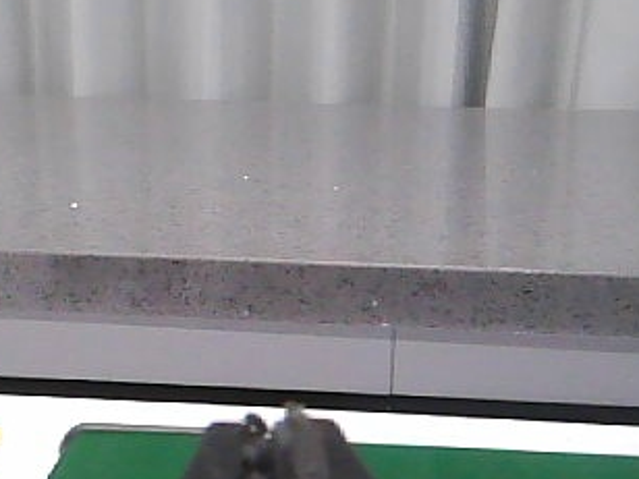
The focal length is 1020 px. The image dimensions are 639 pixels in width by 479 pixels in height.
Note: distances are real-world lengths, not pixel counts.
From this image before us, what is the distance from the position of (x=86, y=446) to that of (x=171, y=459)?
3.9 centimetres

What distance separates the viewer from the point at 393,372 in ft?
2.078

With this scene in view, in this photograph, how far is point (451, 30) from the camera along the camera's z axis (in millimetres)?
1109

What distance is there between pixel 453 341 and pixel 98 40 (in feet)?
2.062

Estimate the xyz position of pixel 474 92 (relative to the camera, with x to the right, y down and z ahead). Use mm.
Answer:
(173, -165, 1162)

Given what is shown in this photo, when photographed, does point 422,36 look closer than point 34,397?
No

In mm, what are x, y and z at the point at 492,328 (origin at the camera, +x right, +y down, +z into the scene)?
(103, 53, 614)

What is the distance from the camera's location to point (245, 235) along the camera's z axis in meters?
0.649

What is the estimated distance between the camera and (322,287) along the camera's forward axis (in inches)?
23.93

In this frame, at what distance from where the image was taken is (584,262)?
2.023ft

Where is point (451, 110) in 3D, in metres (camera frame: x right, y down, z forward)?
(0.144, -0.141, 1.130)

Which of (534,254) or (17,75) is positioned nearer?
(534,254)

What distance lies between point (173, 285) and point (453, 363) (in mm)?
178

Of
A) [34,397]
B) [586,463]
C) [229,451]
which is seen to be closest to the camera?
[229,451]

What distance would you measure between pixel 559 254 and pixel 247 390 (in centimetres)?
21.0

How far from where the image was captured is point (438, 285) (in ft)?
1.982

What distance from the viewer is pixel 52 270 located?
24.06 inches

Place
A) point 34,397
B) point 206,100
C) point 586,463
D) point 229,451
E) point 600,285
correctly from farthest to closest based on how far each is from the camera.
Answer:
point 206,100 > point 34,397 > point 600,285 > point 586,463 > point 229,451

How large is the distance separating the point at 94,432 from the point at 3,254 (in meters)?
0.197

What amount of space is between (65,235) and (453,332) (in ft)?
0.817

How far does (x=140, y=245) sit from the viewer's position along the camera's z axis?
621mm

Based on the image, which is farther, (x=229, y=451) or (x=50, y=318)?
(x=50, y=318)

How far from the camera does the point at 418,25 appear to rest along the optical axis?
1127mm
